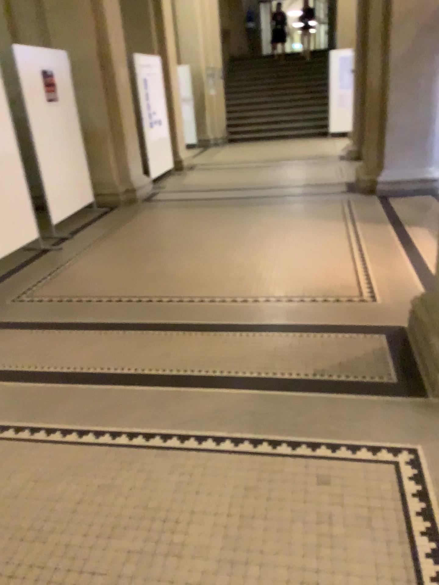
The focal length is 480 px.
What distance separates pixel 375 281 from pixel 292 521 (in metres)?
2.27

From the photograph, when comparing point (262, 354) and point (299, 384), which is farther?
point (262, 354)

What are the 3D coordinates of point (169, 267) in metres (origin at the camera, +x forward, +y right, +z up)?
(4.17, -0.43, 0.16)

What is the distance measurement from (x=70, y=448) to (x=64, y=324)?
1.32 metres

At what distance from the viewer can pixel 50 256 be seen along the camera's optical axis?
4711mm

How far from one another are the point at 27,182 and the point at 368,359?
3.66 meters

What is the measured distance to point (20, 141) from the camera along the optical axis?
14.8 ft

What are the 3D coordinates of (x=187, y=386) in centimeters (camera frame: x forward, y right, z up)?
(249, -16, -52)

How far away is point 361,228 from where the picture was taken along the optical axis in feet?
15.5

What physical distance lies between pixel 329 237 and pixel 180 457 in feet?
10.0

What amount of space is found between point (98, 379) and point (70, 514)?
2.96 feet

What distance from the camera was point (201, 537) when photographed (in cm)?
163

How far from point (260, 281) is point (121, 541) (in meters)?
2.36

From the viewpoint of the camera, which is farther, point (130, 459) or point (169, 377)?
point (169, 377)

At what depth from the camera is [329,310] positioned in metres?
3.15

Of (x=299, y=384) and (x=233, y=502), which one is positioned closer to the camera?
(x=233, y=502)

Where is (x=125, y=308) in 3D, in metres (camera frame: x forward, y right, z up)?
(3.42, -0.67, -0.16)

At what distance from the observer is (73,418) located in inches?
90.6

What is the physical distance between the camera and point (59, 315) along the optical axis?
3422mm

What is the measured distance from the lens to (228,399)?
7.70 feet

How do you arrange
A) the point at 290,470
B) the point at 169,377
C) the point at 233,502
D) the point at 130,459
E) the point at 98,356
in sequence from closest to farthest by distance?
1. the point at 233,502
2. the point at 290,470
3. the point at 130,459
4. the point at 169,377
5. the point at 98,356

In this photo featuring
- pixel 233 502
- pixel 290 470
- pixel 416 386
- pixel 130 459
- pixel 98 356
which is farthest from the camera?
pixel 98 356

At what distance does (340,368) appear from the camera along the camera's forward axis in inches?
99.0
